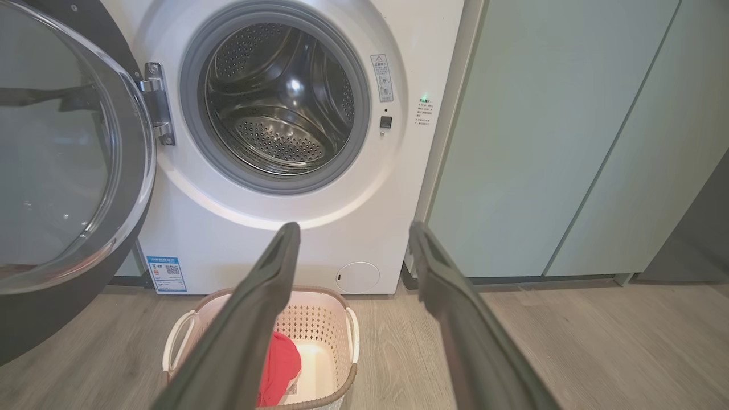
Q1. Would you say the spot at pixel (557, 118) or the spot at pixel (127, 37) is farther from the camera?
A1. the spot at pixel (557, 118)

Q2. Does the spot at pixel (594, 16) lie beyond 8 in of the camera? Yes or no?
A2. yes

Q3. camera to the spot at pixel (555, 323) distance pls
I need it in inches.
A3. 30.4 in

